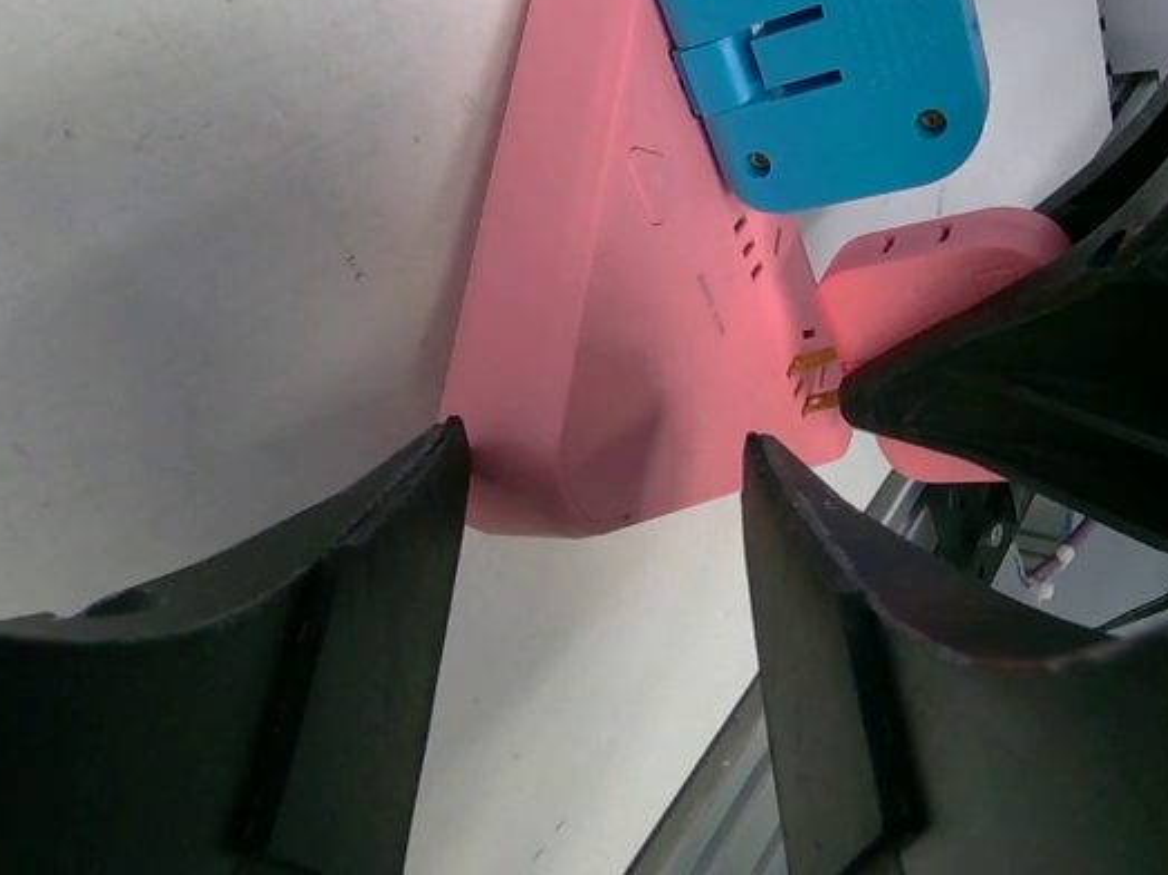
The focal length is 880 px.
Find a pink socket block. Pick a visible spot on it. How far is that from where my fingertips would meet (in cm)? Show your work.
Where the fingertips would meet: at (605, 449), depth ≈ 14.9 cm
Pink socket block: at (639, 311), depth ≈ 16.7 cm
Ahead = object depth - fingertip depth = 16.7 - 14.9 = 1.8 cm
Right of the fingertips ≈ 0.6 cm
Down from the fingertips ≈ -2.4 cm
Total distance = √(ahead² + right² + down²) = √(1.8² + 0.6² + (-2.4)²) = 3.1 cm
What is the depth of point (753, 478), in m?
0.132
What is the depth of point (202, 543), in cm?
15.2
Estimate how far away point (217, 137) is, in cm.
15.0
